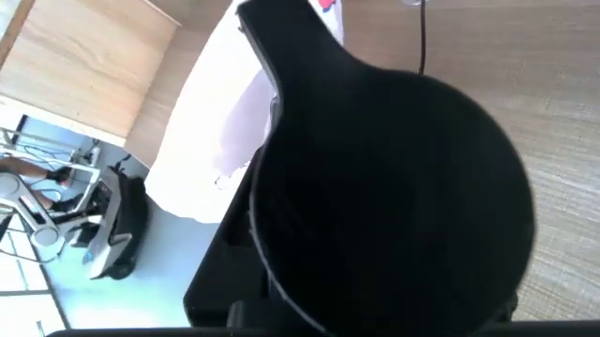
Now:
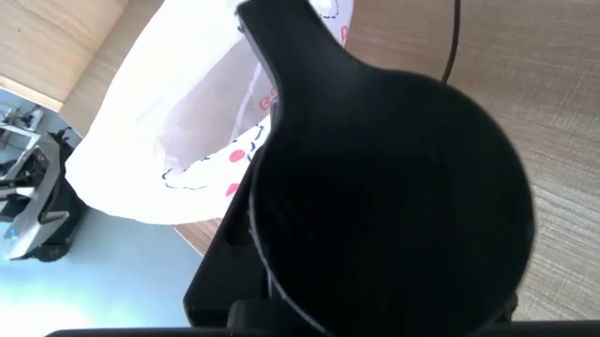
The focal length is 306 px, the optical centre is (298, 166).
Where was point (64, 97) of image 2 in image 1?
[126, 134]
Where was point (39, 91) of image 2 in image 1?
[108, 132]
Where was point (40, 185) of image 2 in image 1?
[106, 213]
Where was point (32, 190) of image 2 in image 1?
[100, 217]
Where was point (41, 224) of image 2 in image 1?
[111, 246]
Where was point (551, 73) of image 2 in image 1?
[501, 65]
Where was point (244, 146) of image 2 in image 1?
hidden
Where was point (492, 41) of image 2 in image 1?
[455, 45]
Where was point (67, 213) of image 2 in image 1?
[130, 235]
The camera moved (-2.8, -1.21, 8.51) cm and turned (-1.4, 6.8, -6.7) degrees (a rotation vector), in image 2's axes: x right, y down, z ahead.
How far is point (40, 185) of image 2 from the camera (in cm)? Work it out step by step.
Same point in image 1: (106, 213)
Lens distortion: small
With the camera's turn undone = (106, 213) rotated by (1.4, -6.8, 6.7) degrees = (47, 182)
Disparity in x = 47 − 40 = 7 px, too small to triangulate
Depth ≈ 153.0 cm
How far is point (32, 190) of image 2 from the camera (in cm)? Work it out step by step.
Same point in image 1: (100, 217)
Lens distortion: small
With the camera's turn undone = (100, 217) rotated by (1.4, -6.8, 6.7) degrees = (40, 186)
Disparity in x = 40 − 32 = 8 px, too small to triangulate
Depth ≈ 155.6 cm
